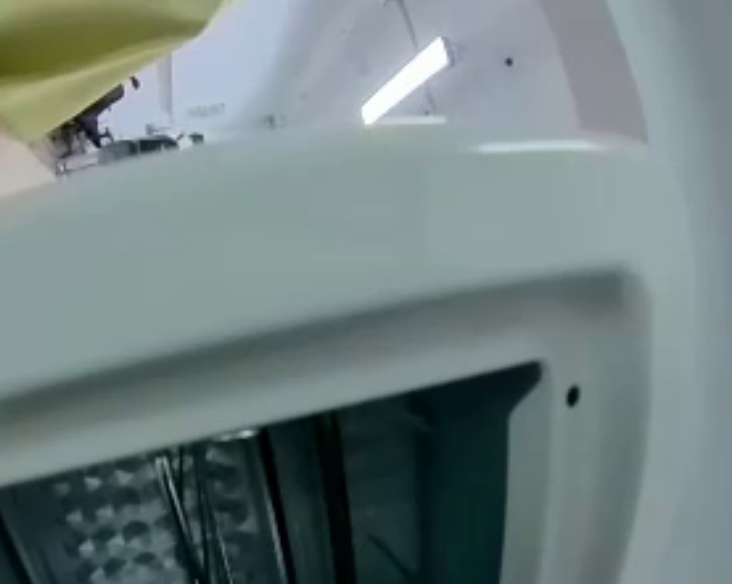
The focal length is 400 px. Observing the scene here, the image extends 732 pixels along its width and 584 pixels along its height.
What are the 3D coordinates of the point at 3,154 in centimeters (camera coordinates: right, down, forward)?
(-48.3, -24.1, 43.6)

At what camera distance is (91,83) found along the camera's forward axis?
50.3 centimetres

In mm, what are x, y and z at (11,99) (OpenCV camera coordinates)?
(-446, -311, 419)

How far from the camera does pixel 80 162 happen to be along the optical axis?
3.716 m

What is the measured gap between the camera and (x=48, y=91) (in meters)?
0.455

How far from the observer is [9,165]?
0.450 m

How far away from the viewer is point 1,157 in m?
0.423

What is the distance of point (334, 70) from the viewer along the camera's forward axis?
14.363 feet

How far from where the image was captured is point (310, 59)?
4589 millimetres

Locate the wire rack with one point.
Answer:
(188,537)

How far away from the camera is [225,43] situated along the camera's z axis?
3846mm

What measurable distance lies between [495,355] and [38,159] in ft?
2.837
